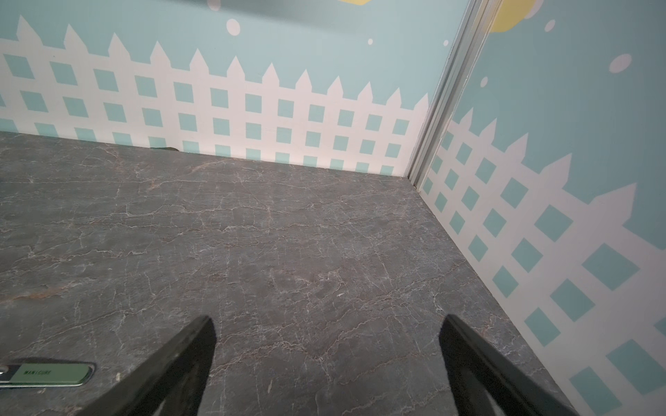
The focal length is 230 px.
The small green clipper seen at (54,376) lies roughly 21.0 centimeters from the fingertips.
